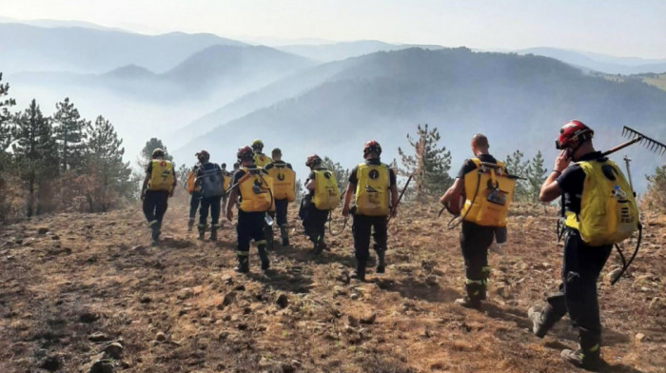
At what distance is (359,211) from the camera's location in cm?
725

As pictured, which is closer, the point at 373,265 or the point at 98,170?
the point at 373,265

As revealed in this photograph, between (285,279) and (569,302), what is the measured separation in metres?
4.51

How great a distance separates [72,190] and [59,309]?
1431 inches

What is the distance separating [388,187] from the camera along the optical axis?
730cm

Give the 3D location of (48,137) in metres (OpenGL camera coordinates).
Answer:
(-22.43, 3.87, -35.41)

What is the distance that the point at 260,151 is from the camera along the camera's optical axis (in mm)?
11938

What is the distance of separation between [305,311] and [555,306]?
2868 mm

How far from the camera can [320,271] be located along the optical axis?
8.04 m

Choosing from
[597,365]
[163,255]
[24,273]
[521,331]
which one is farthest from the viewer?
[163,255]

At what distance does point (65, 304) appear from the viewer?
6129mm

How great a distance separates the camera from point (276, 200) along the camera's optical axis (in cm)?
1044

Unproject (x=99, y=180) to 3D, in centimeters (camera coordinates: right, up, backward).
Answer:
(-2052, 54, -3938)

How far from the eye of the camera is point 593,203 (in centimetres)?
397

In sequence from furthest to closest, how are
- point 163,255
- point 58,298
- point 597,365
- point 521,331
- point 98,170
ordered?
point 98,170
point 163,255
point 58,298
point 521,331
point 597,365

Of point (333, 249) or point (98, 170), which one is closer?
point (333, 249)

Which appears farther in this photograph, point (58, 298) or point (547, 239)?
point (547, 239)

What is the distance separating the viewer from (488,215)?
5641 millimetres

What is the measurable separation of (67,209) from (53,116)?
12.1m

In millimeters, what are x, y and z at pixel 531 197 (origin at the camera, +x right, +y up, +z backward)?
(18409, -1015, -41594)

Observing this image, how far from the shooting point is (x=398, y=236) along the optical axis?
11055mm

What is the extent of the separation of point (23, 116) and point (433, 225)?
34.4 metres

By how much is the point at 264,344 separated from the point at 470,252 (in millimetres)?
2872
